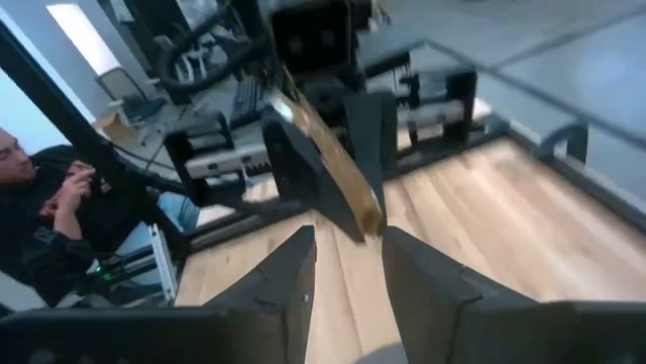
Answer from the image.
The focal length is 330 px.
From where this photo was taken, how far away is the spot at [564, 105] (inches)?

78.6

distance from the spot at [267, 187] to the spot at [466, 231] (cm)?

47.1

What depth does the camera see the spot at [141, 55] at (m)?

4.713

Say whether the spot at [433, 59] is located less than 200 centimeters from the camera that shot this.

No.

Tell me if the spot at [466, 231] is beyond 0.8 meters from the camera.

No.

